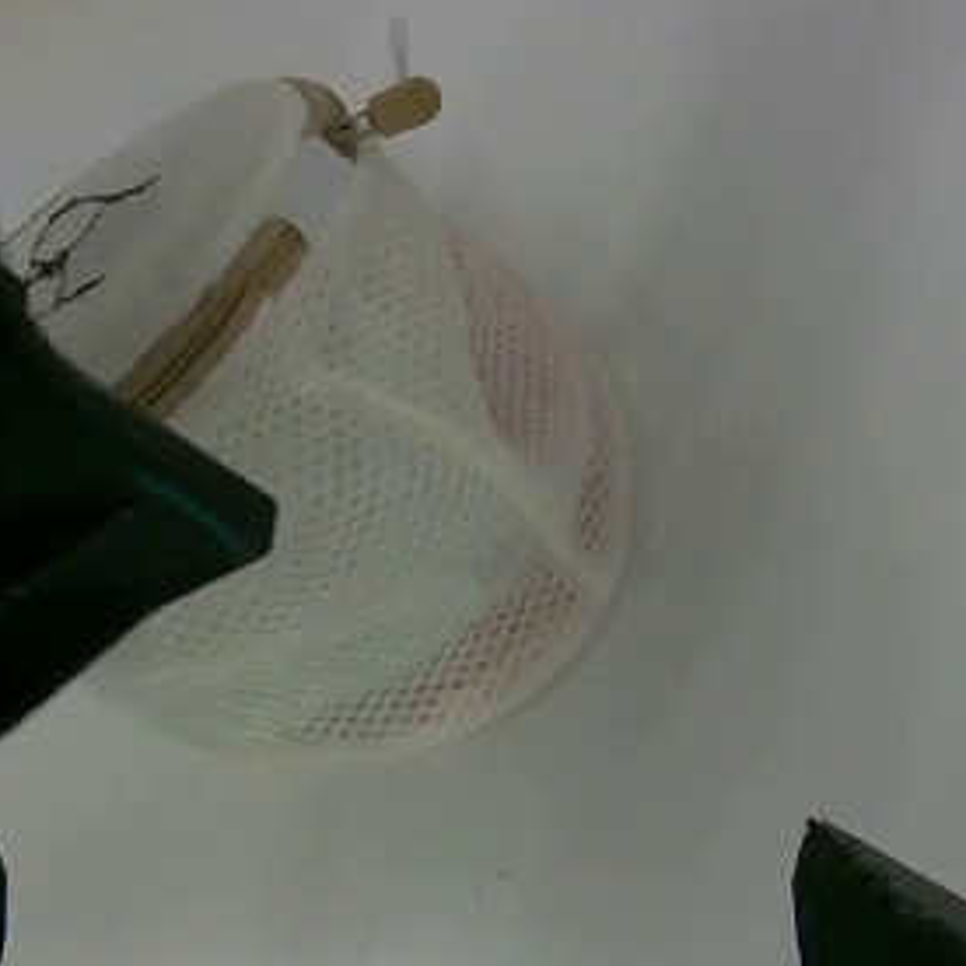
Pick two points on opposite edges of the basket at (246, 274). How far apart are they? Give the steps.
Physical size ≈ 17.8 cm
Opposite edges: (265, 80), (396, 750)
Apparent size = √((396 - 265)² + (750 - 80)²) = 683 px
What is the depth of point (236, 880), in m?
0.398
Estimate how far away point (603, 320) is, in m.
0.411
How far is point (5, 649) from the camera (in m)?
0.208
